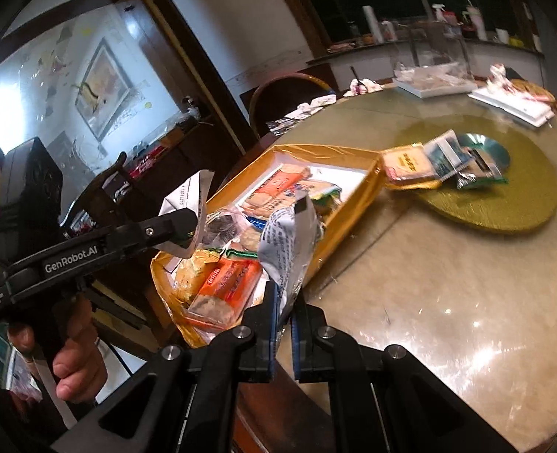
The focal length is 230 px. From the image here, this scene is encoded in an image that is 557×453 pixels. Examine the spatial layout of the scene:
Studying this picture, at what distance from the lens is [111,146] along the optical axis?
950 mm

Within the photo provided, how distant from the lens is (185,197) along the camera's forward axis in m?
0.169

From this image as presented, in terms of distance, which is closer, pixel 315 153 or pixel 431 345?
pixel 431 345

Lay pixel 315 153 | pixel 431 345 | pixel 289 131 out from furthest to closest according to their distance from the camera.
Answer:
pixel 289 131 > pixel 315 153 > pixel 431 345

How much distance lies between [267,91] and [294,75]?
271 millimetres

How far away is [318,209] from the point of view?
26.0 cm

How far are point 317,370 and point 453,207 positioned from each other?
0.266 metres

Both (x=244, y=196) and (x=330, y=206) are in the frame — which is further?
(x=244, y=196)

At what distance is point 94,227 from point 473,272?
1192 mm

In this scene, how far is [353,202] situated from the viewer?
9.47 inches

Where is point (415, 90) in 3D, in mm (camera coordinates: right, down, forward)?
(377, -380, 458)

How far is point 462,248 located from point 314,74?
1602mm

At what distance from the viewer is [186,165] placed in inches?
47.80

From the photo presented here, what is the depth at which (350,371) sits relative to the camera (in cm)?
5.7

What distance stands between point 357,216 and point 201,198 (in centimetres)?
17.1

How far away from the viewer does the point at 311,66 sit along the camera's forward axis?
1.327 m

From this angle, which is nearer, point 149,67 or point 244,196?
point 244,196

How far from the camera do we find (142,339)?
96.4 centimetres

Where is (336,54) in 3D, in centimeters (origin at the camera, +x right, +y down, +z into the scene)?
(39.4, -118.1, 118.2)

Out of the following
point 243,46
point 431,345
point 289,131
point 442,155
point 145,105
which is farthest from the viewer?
point 243,46

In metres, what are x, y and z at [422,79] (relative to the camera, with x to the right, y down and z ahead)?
(0.388, -0.401, 0.423)

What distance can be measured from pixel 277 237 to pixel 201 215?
0.090 meters

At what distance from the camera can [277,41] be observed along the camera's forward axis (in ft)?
4.100
